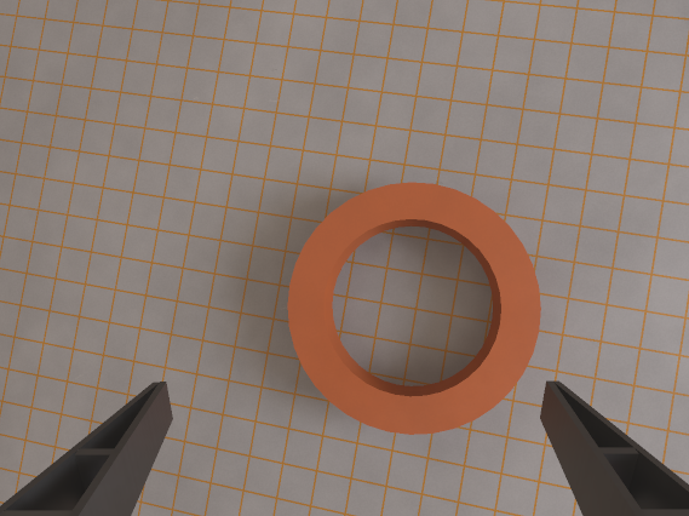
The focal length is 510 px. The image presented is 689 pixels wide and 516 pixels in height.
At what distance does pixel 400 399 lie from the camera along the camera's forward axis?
217 millimetres

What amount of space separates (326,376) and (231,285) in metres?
0.070

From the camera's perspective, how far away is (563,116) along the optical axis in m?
0.238

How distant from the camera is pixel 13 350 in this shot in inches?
10.62

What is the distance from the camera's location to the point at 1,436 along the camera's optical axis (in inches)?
10.53

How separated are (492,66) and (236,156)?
13.2 centimetres

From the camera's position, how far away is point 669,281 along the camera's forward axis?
0.227 metres

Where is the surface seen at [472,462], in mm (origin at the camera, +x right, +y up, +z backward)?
(59, -95, -234)

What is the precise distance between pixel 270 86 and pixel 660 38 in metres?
0.185

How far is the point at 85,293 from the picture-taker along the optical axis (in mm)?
266

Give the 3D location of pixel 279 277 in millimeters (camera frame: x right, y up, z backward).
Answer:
(-32, -10, -252)

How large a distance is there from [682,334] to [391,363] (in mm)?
131

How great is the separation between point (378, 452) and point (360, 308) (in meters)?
0.069

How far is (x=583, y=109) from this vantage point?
0.237 metres

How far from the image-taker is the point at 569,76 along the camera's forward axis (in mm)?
239

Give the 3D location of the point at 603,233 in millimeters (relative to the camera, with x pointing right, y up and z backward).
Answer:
(119, 11, -232)

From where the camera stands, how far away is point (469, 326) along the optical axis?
238mm

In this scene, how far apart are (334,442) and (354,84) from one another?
0.573ft
